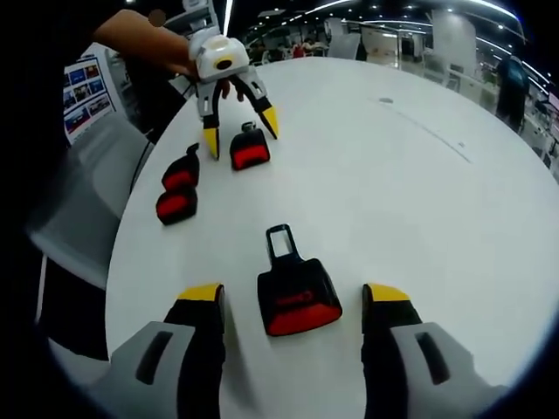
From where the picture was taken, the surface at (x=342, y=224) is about 16.4 centimetres away.
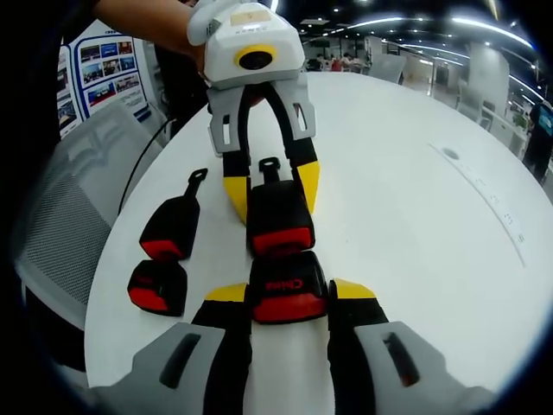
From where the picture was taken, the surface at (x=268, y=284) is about 10.3 centimetres away.
